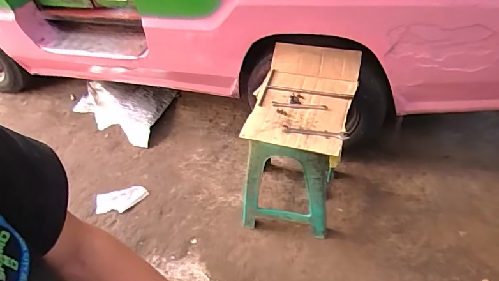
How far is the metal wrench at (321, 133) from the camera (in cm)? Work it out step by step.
Edges: (282, 129), (349, 136)
Physical size across the line of sight: about 20.7 cm
Apparent size = sqrt((349 - 282)^2 + (136 - 129)^2) = 67 px
Focal length: about 380 px
Distance from the camera = focal length * physical size / apparent size = 380 * 20.7 / 67 = 117.4 cm
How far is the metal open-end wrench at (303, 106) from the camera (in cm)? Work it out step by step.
Edges: (271, 103), (328, 108)
Physical size across the line of sight: about 18.9 cm
Apparent size = sqrt((328 - 271)^2 + (108 - 103)^2) = 57 px
Distance from the camera = focal length * physical size / apparent size = 380 * 18.9 / 57 = 126.0 cm
